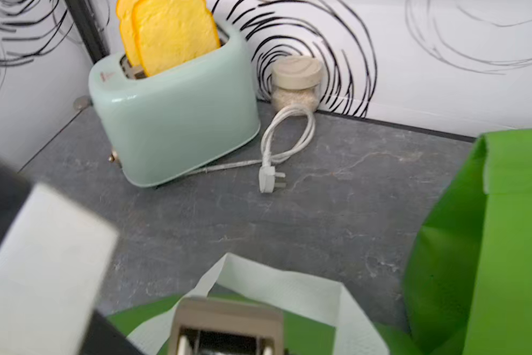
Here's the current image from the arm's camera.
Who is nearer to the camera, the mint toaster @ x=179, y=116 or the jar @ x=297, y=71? mint toaster
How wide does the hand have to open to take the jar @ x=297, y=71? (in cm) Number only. 7.4
